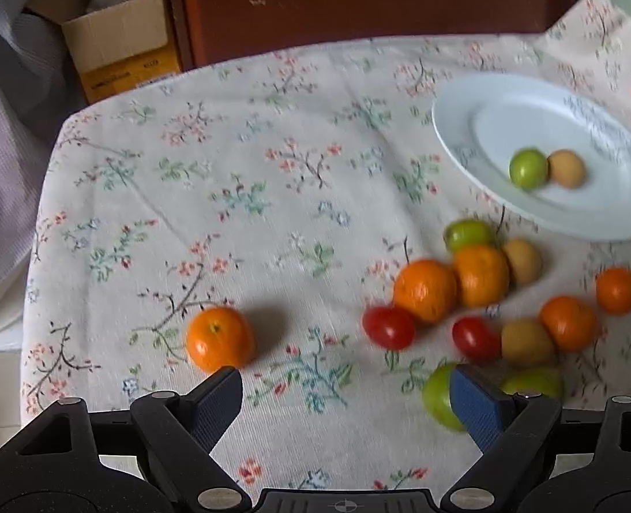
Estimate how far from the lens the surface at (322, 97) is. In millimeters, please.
roughly 350 millimeters
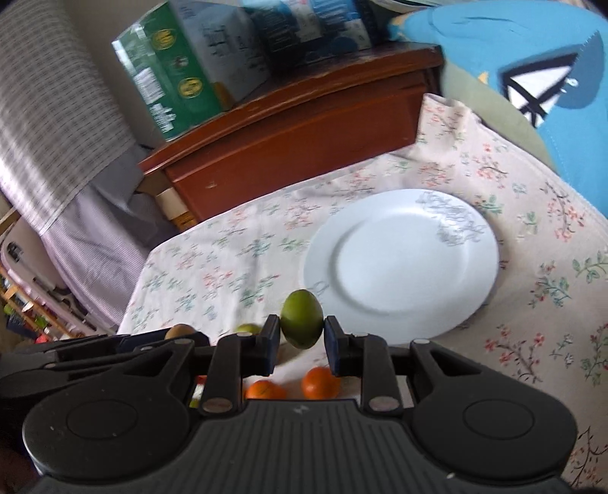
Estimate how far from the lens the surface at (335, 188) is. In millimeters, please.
roughly 421 millimeters
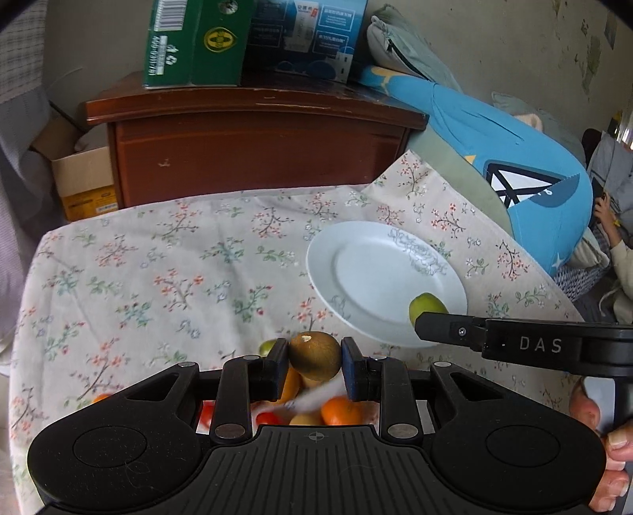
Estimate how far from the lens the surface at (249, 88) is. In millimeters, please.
roughly 291 millimeters
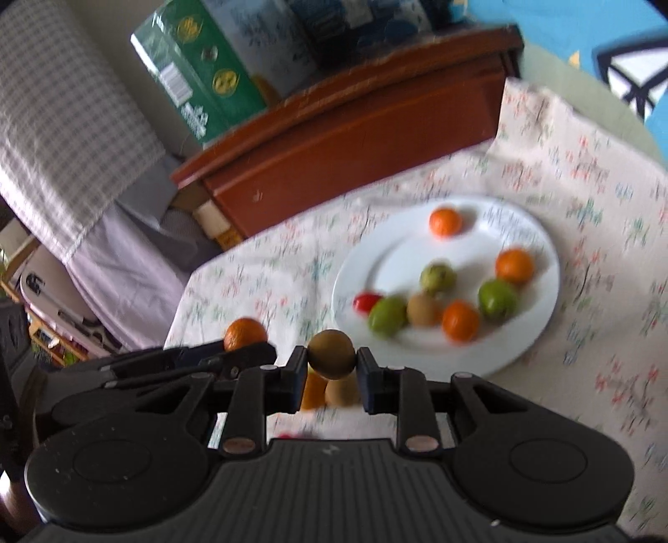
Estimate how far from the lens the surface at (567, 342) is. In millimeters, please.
roughly 171 millimeters
